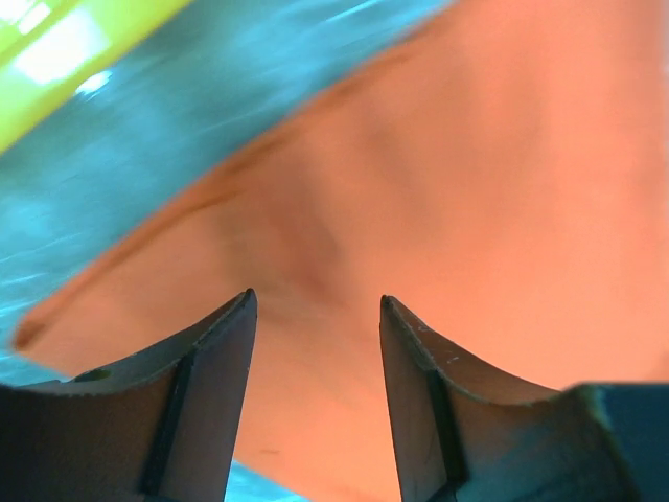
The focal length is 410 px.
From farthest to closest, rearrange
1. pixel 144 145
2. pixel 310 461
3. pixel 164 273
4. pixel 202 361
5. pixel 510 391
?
pixel 310 461
pixel 164 273
pixel 144 145
pixel 202 361
pixel 510 391

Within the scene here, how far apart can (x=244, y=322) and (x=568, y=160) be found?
177mm

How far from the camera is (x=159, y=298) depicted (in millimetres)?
180

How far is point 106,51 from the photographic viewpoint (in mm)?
125

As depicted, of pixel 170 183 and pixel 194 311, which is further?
pixel 194 311

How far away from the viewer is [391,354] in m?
0.121

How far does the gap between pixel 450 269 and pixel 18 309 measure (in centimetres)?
20.0

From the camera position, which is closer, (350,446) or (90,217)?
(90,217)

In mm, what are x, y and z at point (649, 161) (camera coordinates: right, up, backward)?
(173, 50, -221)

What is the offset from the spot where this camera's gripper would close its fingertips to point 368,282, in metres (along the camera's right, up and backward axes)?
(0.024, 0.003, -0.061)

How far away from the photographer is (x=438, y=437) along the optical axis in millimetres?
68

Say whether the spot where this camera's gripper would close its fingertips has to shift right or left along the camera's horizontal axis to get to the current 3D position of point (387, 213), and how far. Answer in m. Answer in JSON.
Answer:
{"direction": "right", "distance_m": 0.031}

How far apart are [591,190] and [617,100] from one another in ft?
0.157

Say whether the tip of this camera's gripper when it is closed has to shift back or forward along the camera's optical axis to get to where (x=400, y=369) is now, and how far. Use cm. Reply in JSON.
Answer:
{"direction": "back", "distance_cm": 4.5}

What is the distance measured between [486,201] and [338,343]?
10.9 centimetres

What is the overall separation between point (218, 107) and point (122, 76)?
0.101 ft

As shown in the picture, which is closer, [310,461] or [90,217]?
[90,217]

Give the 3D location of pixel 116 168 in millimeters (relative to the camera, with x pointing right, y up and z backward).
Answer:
(-77, 30, -145)

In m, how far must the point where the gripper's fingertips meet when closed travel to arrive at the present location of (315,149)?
0.061

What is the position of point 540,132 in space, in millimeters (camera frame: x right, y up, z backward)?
(97, 57, -189)

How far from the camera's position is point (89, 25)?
0.120 metres

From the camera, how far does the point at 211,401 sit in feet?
0.325

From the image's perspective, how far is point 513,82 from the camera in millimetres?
171

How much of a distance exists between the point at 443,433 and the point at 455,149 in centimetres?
14.3

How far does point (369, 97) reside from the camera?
0.157 meters

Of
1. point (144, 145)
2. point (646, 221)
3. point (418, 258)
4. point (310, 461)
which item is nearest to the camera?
point (144, 145)

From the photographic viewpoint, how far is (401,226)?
0.197 meters
